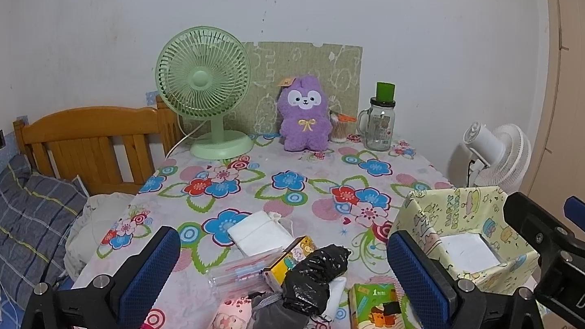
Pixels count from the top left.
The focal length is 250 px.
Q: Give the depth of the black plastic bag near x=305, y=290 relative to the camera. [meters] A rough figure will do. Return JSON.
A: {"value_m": 0.22}
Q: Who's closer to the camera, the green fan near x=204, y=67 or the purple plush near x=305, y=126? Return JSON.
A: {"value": "green fan"}
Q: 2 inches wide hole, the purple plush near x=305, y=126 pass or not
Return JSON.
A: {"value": false}
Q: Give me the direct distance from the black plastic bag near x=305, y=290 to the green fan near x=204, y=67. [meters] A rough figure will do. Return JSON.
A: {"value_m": 0.45}
